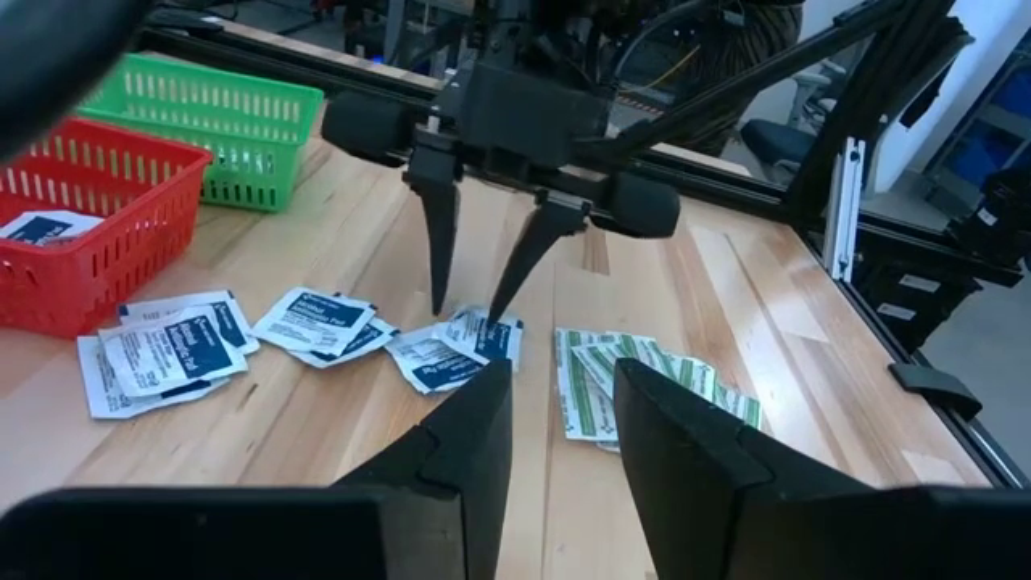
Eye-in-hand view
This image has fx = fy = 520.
the small white packet at (313,323) how wide 1.9 in.
